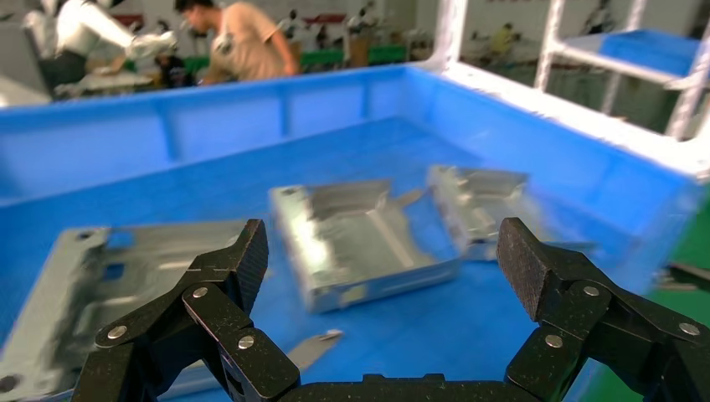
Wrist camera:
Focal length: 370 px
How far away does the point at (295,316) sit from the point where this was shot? 9.0 in.
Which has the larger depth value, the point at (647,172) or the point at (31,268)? The point at (647,172).
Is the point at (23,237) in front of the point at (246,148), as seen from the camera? Yes.
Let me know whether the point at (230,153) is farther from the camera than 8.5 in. Yes.
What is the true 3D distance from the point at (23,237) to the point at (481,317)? 12.8 in.
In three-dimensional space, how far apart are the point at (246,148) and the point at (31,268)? 8.3 in.
